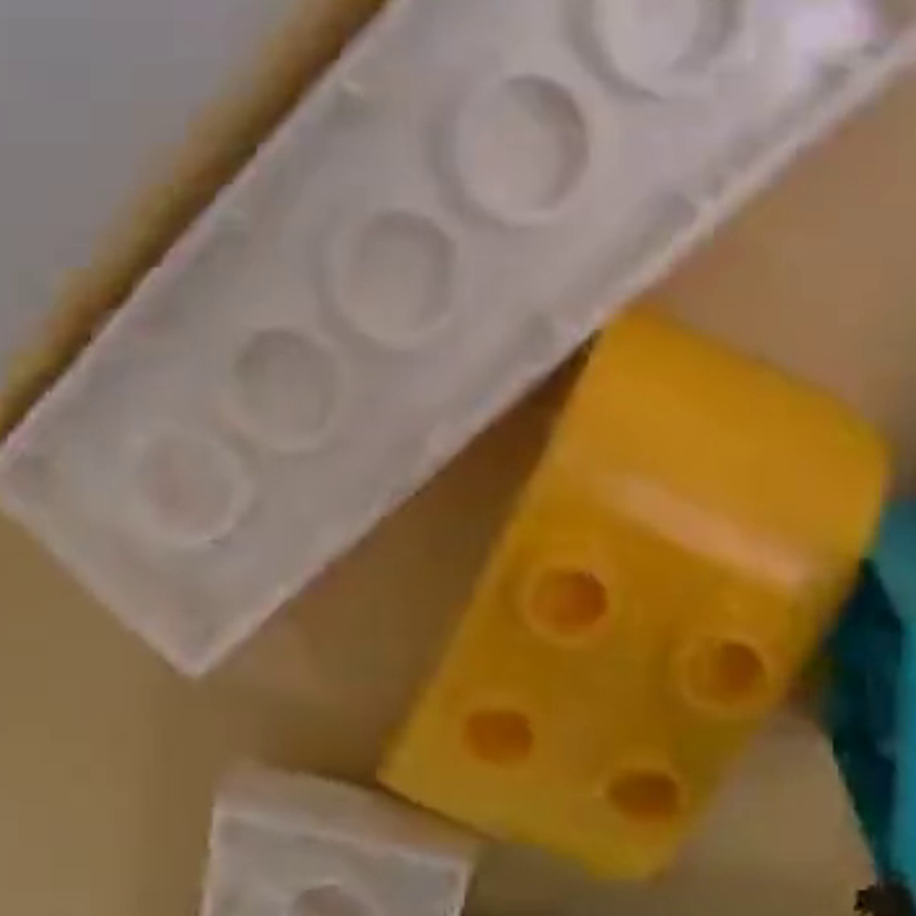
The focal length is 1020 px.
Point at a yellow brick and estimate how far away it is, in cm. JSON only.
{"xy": [668, 574], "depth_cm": 9.7}
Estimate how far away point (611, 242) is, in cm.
9.0
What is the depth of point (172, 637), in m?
0.115
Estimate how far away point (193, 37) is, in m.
0.099
